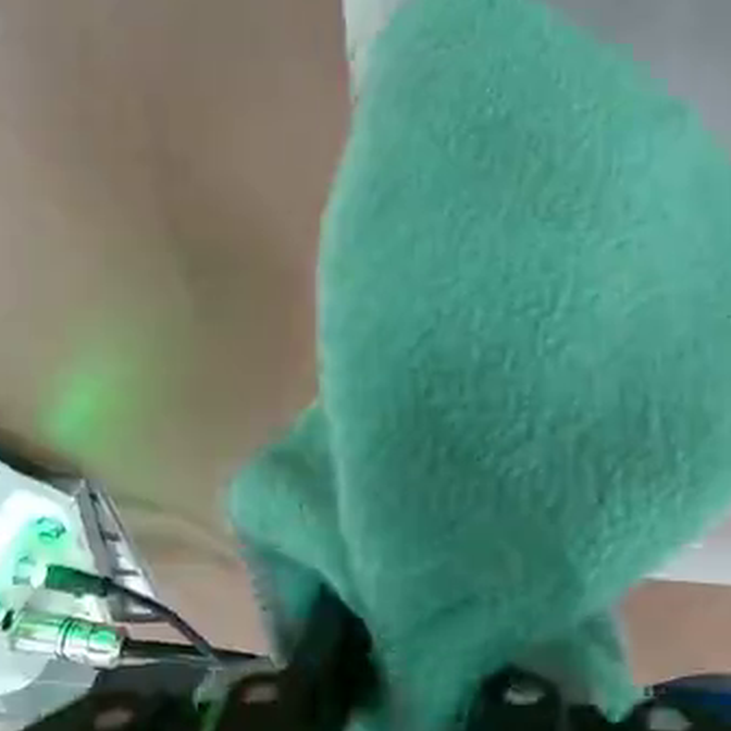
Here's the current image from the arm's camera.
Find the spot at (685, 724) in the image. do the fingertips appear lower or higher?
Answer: Higher.
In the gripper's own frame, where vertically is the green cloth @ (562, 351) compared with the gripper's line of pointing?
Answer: 53 mm up.
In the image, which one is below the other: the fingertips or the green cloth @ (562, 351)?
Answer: The fingertips.
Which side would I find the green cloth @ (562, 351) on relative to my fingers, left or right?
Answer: Right.
